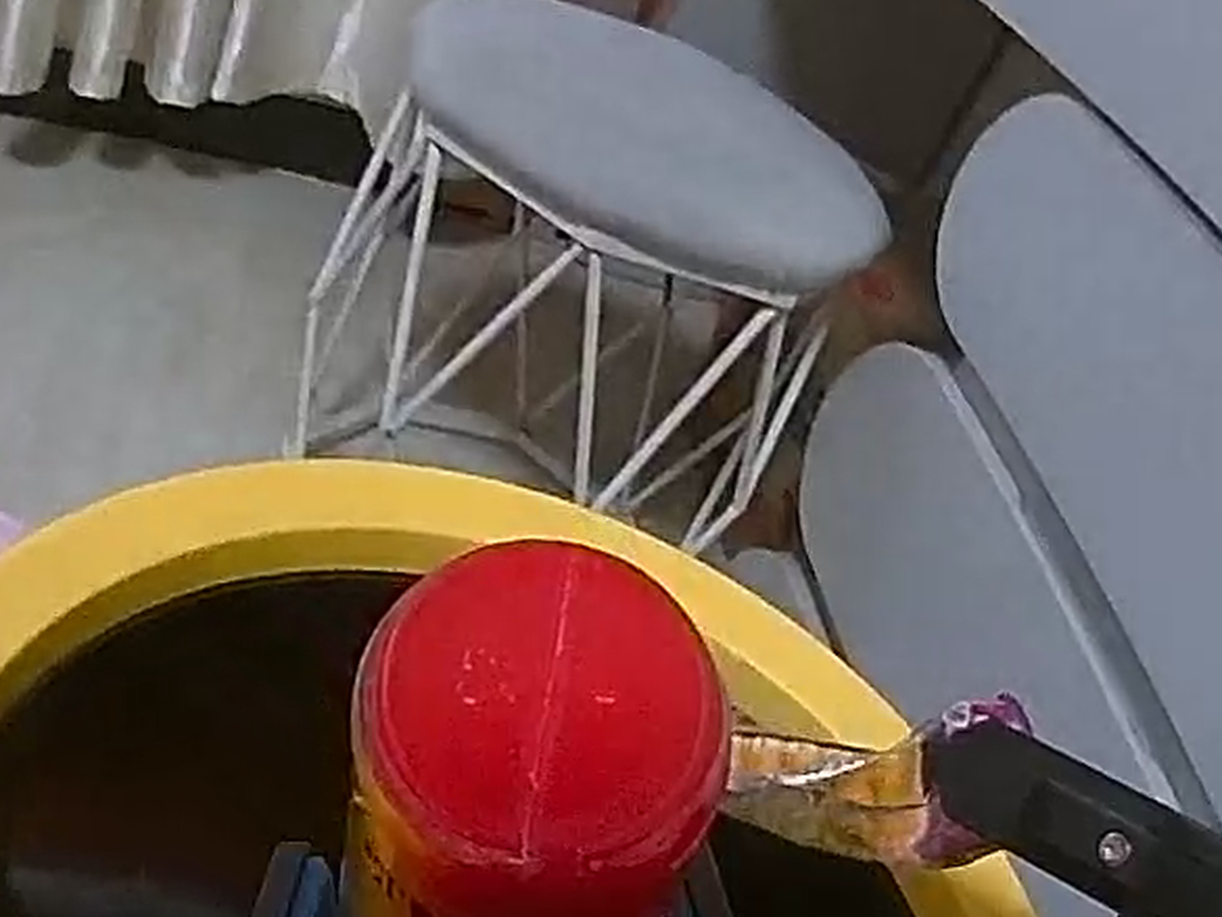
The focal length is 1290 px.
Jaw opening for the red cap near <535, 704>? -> about 2.7 cm
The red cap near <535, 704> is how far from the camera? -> about 9.3 cm
